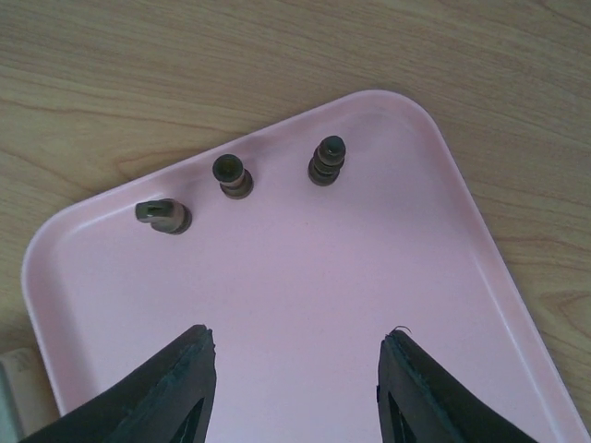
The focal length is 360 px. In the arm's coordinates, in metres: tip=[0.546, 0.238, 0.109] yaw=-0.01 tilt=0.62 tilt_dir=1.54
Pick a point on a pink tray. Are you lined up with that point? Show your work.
Pink tray: at (300, 271)
Spot straight below the gripper: (297, 317)
Error right in the image: about 0.002 m
Error up in the image: about 0.023 m
Image right, in the arm's axes = (cos(yaw), sin(yaw)) = (cos(-0.01), sin(-0.01)) = (1.000, -0.010)
Image up, in the arm's axes = (-sin(yaw), cos(yaw)) = (0.010, 1.000)
Move = error right * image right + error up * image up = 0.002 * (1.000, -0.010) + 0.023 * (0.010, 1.000) = (0.002, 0.023) m
Target = tip + move = (0.546, 0.238) + (0.002, 0.023) = (0.548, 0.261) m
Length of the move = sqrt(0.002^2 + 0.023^2) = 0.023 m
Lined up (within 0.02 m)? 0.023 >= 0.02, so no
